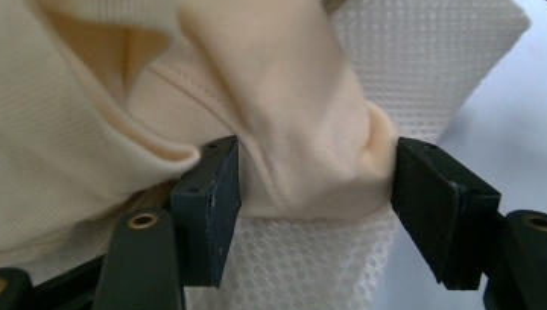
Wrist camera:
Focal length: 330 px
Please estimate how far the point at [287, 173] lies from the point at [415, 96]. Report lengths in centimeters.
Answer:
7.4 cm.
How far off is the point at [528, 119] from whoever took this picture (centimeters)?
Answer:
16.4 cm.
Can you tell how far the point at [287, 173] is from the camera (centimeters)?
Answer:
9.7 cm.
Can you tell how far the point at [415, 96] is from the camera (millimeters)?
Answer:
136 mm.
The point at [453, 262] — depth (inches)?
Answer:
2.7 in.
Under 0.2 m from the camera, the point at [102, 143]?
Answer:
Yes.
